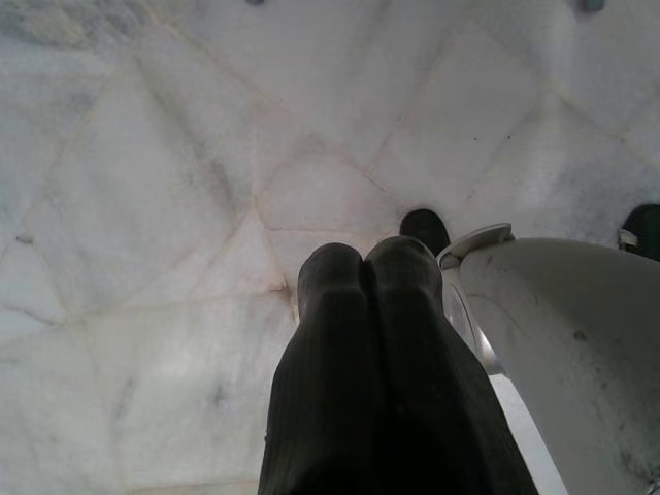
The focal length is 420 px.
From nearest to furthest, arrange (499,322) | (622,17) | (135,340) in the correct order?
(499,322), (622,17), (135,340)

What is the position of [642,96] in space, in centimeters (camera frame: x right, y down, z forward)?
(41.6, -20.4, 55.3)

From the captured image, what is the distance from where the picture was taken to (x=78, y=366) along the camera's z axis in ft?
2.33

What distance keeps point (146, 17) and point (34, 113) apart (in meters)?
0.24

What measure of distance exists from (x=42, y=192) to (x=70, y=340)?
0.25m

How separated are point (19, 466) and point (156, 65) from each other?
29.34 inches

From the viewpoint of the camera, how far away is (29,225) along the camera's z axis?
0.69m

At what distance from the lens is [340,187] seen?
61.1 centimetres

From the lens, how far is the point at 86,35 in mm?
638

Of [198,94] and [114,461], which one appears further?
[114,461]

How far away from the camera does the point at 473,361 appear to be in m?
0.07

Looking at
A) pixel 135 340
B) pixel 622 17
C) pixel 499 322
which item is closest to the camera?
pixel 499 322

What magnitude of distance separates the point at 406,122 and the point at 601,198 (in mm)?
291

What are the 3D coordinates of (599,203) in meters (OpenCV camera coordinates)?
(0.372, -0.063, 0.577)

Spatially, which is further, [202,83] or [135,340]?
[135,340]

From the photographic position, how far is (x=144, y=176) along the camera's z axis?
64.9 centimetres

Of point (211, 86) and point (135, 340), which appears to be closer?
point (211, 86)

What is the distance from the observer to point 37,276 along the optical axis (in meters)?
0.70

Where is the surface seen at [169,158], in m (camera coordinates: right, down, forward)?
(-0.251, -0.139, 0.640)

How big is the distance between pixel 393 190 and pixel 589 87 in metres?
0.30

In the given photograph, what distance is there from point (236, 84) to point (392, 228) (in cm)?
31.3

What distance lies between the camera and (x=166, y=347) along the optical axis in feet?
2.24

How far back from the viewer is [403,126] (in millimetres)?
590
